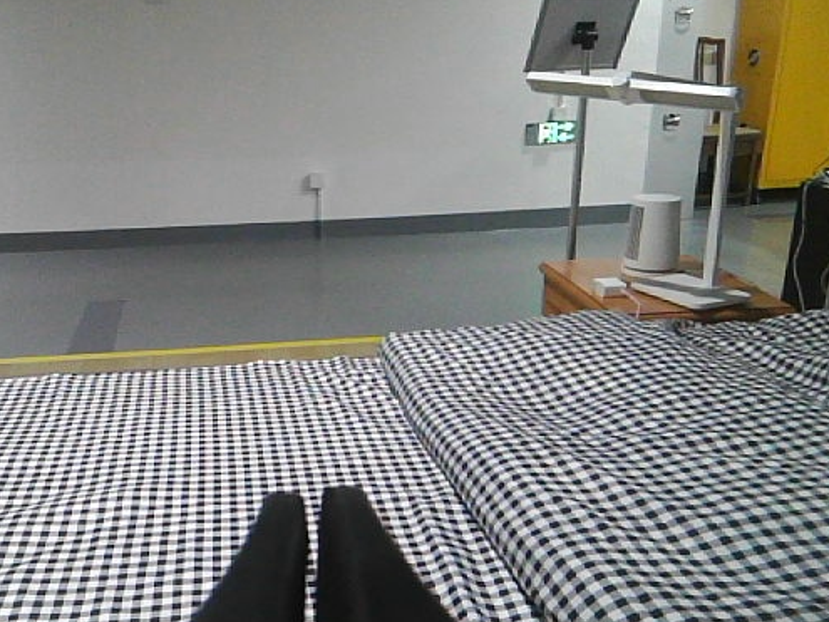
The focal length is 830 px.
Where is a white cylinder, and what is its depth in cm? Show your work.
Location: (653, 245)
Edges: (650, 270), (658, 193)
Apparent span = sqrt((658 - 650)^2 + (270 - 193)^2) = 77 px
Real span: about 18.0 cm
Distance = focal length * real span / apparent span = 830 * 18.0 / 77 = 194.0 cm
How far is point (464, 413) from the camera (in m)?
1.15
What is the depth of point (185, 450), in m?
1.21
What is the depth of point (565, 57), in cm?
223.9
